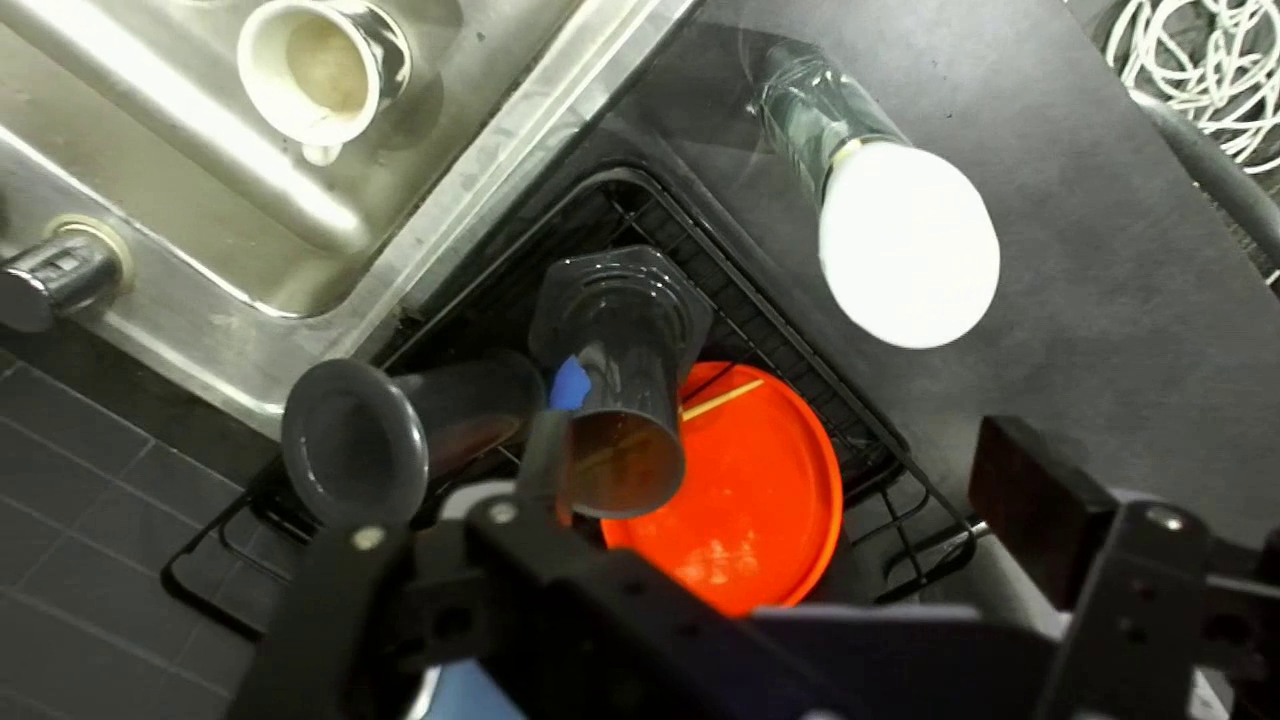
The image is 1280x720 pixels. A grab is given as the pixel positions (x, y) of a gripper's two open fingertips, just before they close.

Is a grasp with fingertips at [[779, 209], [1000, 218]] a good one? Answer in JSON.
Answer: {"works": true}

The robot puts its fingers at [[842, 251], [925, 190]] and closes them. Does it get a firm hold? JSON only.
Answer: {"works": false, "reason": "too_narrow"}

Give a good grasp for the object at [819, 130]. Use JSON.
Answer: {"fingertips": [[794, 287], [981, 148]]}

